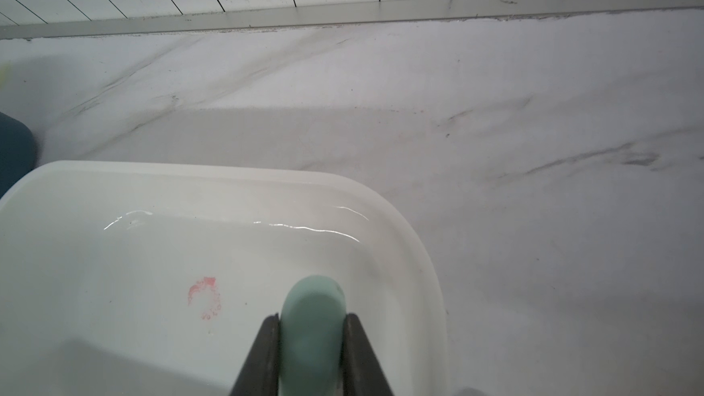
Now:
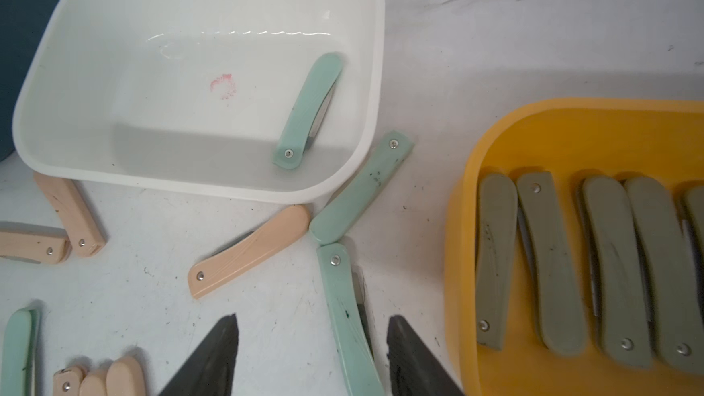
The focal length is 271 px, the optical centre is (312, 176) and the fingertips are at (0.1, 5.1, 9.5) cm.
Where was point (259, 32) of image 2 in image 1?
[250, 222]
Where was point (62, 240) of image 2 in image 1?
out of view
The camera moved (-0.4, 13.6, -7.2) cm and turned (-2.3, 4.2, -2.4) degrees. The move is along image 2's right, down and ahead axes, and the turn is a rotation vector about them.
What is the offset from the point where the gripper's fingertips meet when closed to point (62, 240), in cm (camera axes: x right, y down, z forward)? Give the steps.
Same point in image 1: out of view, so can't triangulate
Depth by eye ≈ 21.8 cm
Right of the camera ≈ -20.1 cm
Down from the camera ≈ 4.8 cm
Offset = (right, down, depth) − fingertips = (-20.1, 4.8, 21.8) − (0.1, 5.1, 9.5) = (-20.2, -0.3, 12.3) cm
Is that point where the fingertips would close? no
